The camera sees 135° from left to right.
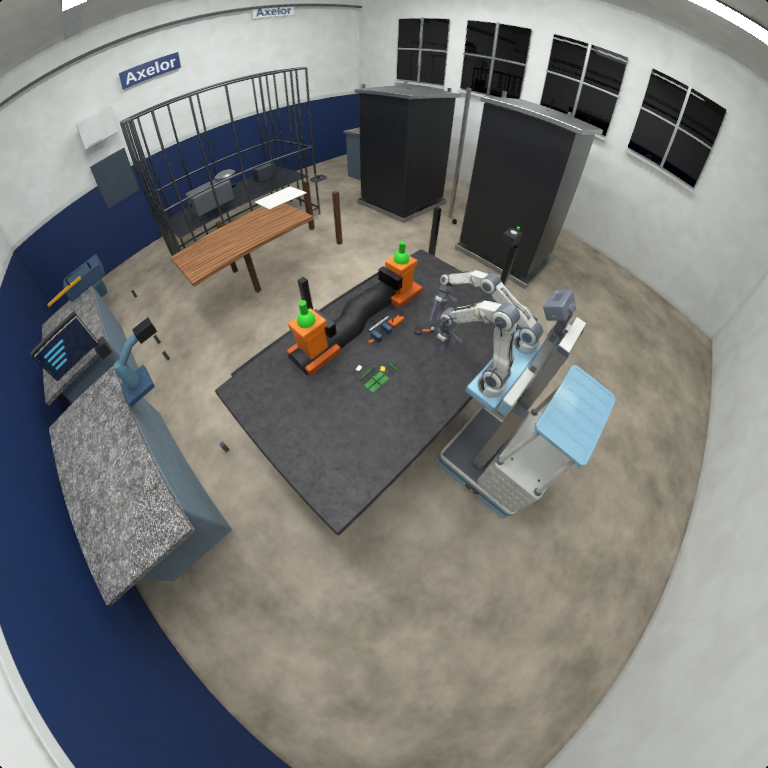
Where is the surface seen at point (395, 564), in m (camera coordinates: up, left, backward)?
(-1.245, -0.079, -2.015)

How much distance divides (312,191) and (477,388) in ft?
16.590

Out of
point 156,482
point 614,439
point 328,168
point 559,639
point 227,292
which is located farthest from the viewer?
point 328,168

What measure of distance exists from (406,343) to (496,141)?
254.8cm

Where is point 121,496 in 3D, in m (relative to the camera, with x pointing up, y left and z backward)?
(-0.636, 1.484, -1.348)

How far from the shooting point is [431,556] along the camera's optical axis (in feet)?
6.712

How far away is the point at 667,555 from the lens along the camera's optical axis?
187.1cm

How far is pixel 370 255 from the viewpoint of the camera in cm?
379.8

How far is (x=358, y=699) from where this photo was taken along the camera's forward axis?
57.33 inches

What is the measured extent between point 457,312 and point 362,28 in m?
7.260

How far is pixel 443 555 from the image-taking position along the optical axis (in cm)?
204.9

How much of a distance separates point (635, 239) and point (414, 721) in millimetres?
6263

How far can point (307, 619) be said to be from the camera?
1.776 m

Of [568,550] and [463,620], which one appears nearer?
[463,620]

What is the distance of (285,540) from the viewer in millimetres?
2077

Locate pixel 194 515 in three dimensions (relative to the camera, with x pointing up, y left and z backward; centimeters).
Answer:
(-74.0, 106.6, -152.0)

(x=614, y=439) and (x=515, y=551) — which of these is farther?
(x=614, y=439)

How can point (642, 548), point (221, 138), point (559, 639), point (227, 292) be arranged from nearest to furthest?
1. point (559, 639)
2. point (642, 548)
3. point (227, 292)
4. point (221, 138)

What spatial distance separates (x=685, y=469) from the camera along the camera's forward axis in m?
2.303

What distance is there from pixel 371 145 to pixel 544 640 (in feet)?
18.676

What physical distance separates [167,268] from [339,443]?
413.2 cm

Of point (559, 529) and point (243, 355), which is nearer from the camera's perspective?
point (559, 529)

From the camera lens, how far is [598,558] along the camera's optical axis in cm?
195.5
